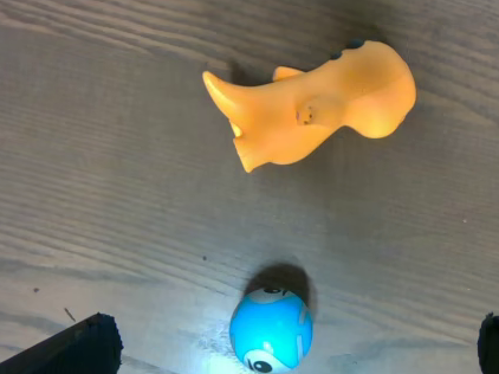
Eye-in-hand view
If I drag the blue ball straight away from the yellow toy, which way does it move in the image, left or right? left
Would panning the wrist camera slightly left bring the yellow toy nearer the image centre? no
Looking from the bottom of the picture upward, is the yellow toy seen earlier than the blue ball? no
